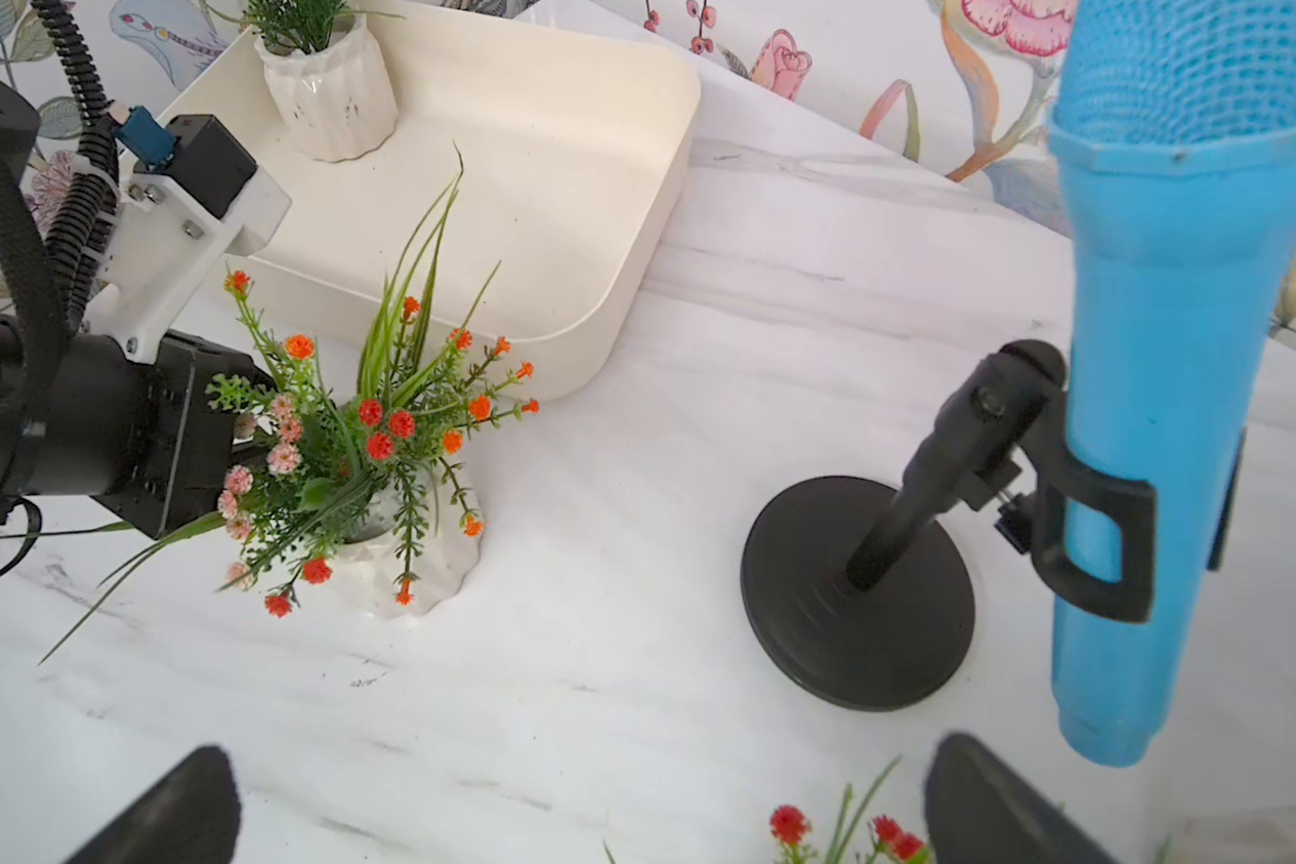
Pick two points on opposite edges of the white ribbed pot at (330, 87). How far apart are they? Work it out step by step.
True size ≈ 8.7 cm
Edges: (276, 104), (388, 72)
Size in pixels = √((388 - 276)² + (104 - 72)²) = 116 px
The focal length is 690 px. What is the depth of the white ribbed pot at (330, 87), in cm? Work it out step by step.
Depth = focal length · true size / size in pixels = 690 · 8.7 / 116 = 51.7 cm
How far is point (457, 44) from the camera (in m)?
0.531
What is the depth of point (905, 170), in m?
0.509
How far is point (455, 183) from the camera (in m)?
0.537
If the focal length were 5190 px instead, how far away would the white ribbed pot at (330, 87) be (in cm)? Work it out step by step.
Depth = focal length · true size / size in pixels = 5190 · 8.7 / 116 = 389.2 cm
